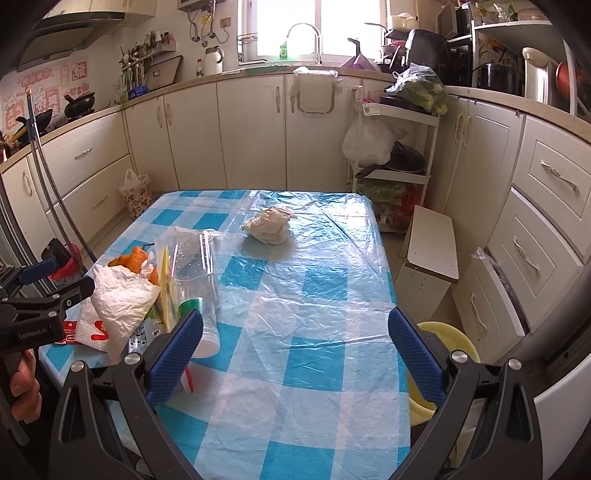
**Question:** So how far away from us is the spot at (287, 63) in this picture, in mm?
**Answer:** 1217 millimeters

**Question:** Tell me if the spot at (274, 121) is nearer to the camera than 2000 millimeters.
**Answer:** yep

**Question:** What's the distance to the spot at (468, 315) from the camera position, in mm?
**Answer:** 542 millimeters

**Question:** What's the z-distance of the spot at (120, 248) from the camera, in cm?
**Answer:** 33.9 centimeters

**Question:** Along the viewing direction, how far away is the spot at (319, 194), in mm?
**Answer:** 465 millimeters

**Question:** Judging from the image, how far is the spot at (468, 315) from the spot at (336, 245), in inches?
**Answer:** 22.3 inches

